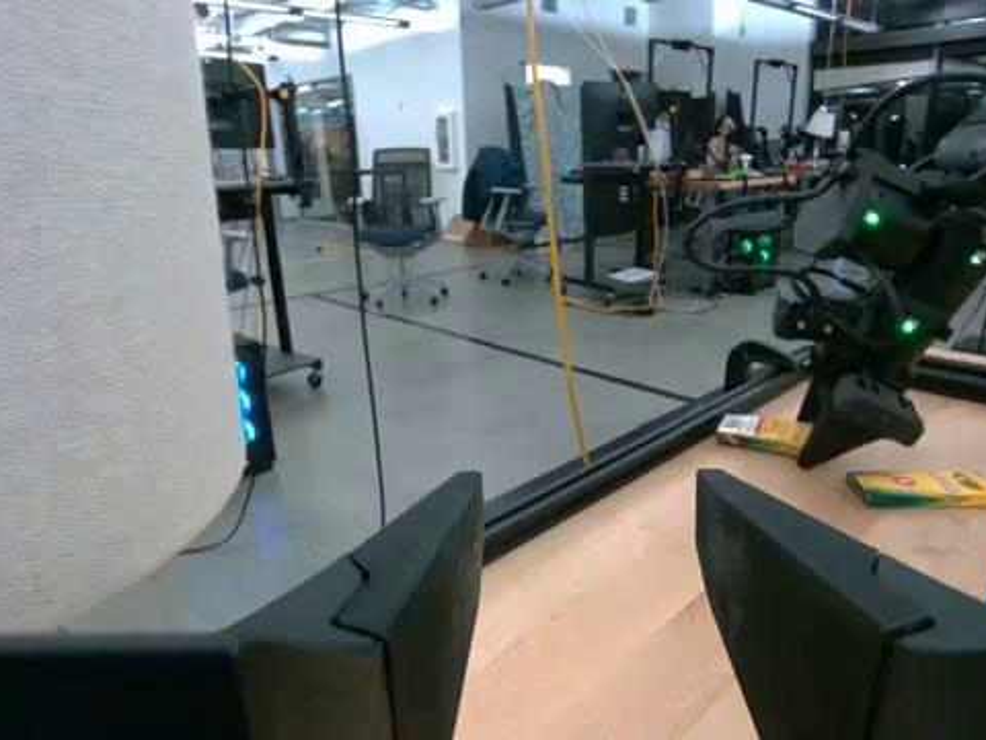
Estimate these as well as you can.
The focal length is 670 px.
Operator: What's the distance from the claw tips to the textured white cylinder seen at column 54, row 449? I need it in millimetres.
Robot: 107mm
